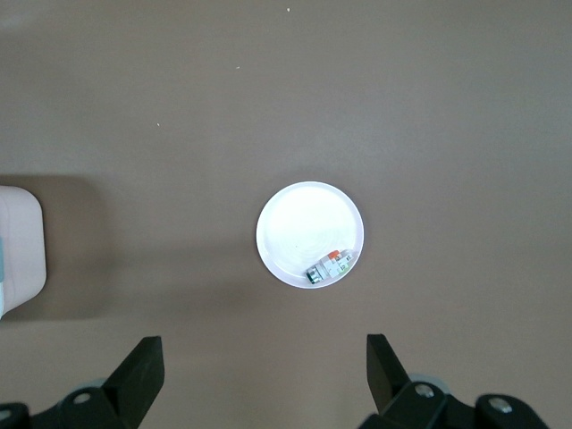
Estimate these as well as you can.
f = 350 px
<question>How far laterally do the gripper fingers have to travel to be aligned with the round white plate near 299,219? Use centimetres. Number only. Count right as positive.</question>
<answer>3.6</answer>
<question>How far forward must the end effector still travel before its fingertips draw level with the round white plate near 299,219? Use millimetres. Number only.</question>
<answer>447</answer>
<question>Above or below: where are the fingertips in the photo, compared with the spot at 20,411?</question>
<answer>above</answer>
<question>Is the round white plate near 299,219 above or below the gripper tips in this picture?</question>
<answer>above</answer>
